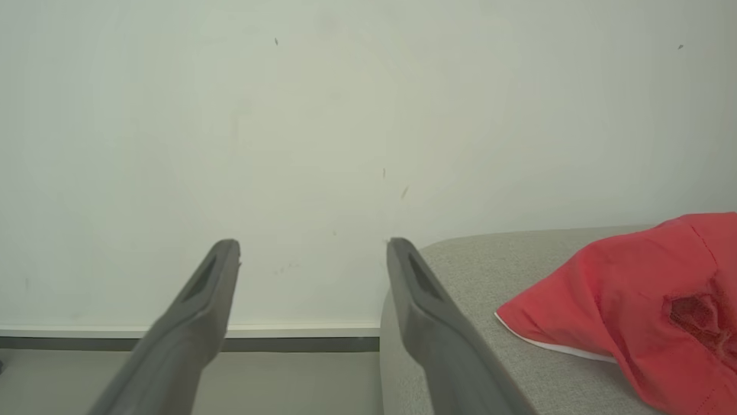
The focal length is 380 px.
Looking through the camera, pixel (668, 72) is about 566 mm away.
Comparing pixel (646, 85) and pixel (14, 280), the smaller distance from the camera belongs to pixel (646, 85).
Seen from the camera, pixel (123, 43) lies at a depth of 537 mm.
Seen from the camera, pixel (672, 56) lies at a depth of 557 mm.
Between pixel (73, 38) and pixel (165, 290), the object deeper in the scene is pixel (165, 290).
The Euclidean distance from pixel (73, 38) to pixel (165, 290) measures 464 mm.
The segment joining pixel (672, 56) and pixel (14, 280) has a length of 1247 mm.
